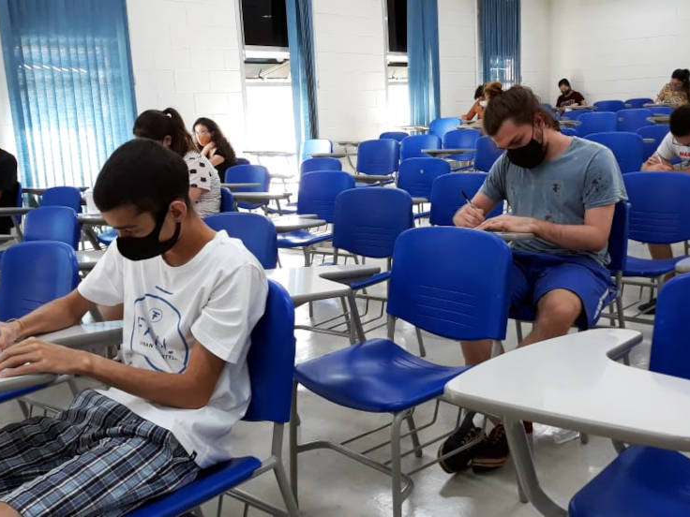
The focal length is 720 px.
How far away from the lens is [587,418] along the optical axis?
106 centimetres

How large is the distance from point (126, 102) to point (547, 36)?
7.91 meters

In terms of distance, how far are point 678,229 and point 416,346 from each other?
1300 millimetres

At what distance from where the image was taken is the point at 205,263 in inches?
58.9

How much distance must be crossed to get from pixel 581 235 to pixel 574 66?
10379 millimetres

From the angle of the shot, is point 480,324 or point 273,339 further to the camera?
point 480,324

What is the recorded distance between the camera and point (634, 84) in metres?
11.1

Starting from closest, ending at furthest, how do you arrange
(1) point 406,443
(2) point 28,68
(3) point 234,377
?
(3) point 234,377, (1) point 406,443, (2) point 28,68

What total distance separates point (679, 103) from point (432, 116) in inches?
120

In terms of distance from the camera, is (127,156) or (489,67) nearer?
(127,156)

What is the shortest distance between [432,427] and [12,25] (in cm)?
508

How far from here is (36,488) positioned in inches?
49.7

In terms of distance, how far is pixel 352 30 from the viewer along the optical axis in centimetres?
870

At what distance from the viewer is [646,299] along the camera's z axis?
3.88 metres

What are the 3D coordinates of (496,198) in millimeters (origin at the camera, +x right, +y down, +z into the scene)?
(577, -230, 2729)

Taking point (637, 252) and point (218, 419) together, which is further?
point (637, 252)

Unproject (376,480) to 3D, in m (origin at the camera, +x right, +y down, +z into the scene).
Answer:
(0.10, 0.71, 2.29)

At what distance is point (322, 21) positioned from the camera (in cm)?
832

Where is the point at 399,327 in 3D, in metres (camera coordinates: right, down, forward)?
(0.29, 0.37, 3.84)

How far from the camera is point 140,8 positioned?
6690 millimetres

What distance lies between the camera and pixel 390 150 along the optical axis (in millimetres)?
6524

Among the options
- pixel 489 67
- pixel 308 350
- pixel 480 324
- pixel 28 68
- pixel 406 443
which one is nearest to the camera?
pixel 480 324

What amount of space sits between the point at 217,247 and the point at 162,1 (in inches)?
238
